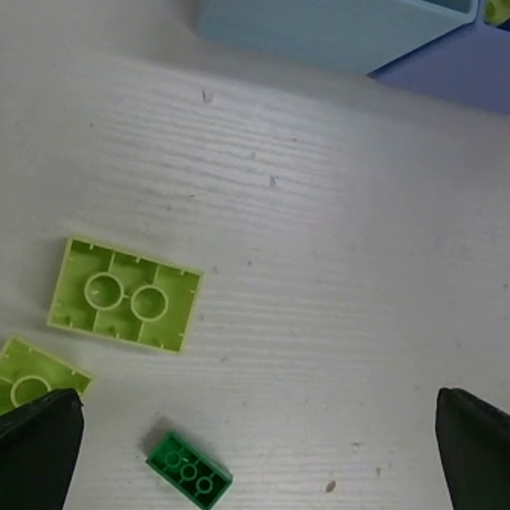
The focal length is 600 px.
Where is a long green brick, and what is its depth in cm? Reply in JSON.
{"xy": [115, 293], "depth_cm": 21.0}
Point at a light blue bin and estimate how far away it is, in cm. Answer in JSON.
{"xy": [298, 11], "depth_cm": 18.7}
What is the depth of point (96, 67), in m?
0.213
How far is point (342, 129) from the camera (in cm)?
24.7
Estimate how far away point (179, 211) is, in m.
0.230
